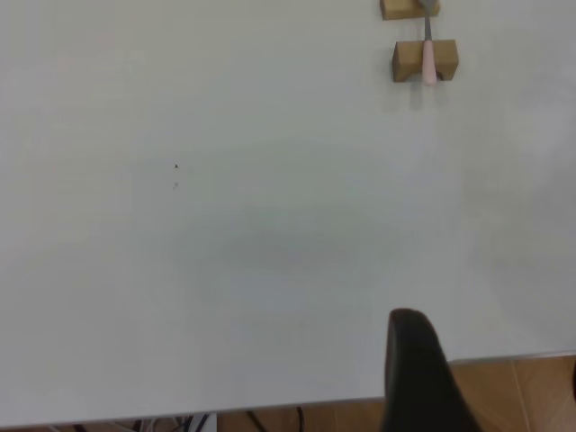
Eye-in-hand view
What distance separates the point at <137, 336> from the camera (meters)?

0.472

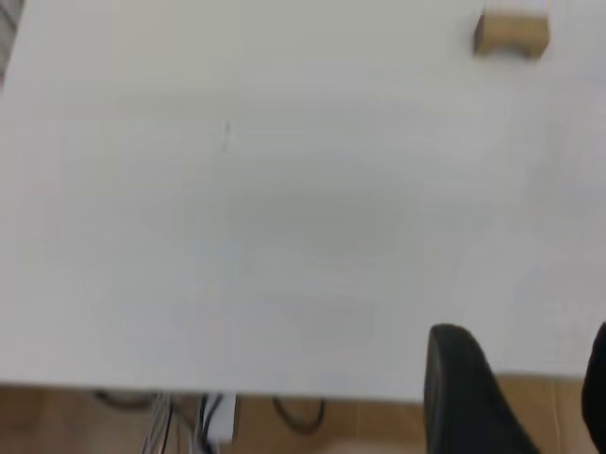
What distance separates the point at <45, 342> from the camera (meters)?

0.465

